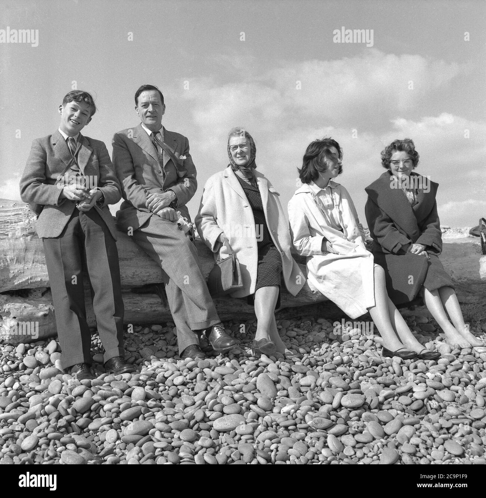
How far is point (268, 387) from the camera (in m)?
4.277
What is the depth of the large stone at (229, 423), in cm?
380.5
